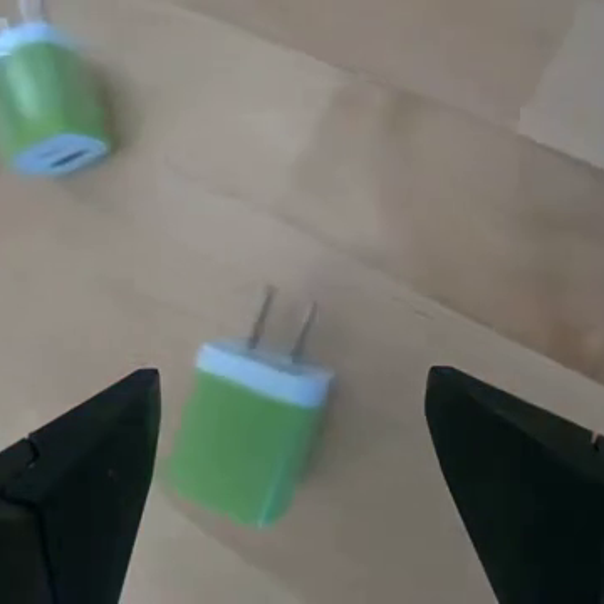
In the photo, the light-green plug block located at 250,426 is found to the left of the gripper.
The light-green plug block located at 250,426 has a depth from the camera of 5.2 inches.
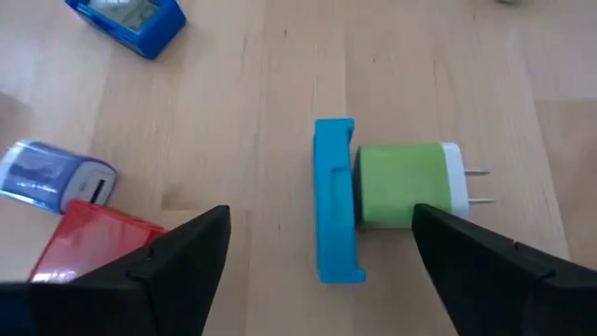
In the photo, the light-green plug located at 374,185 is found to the right of the gripper.
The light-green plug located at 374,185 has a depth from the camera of 4.6 inches.
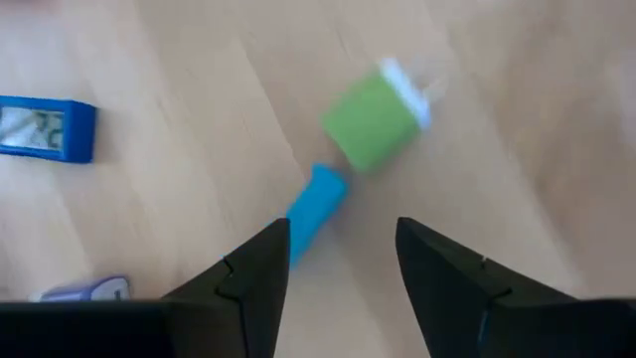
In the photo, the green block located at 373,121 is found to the right of the gripper.
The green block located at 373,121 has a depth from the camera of 5.2 inches.
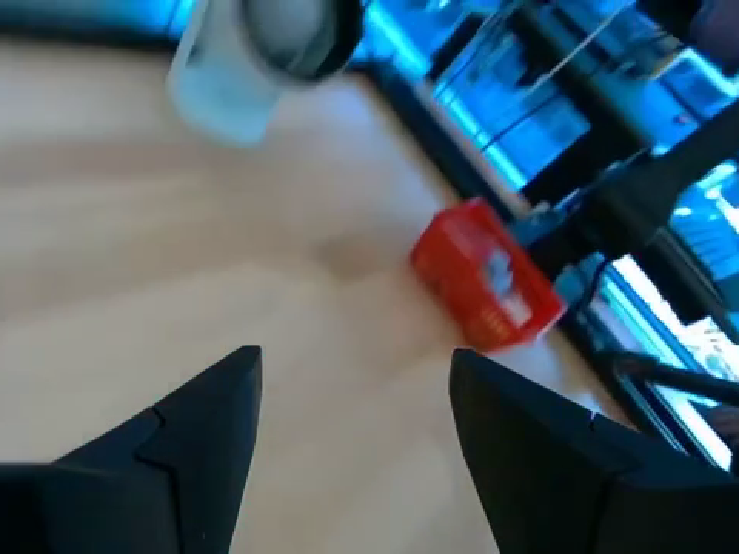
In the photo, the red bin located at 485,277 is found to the right of the gripper.
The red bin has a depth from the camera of 18.7 inches.
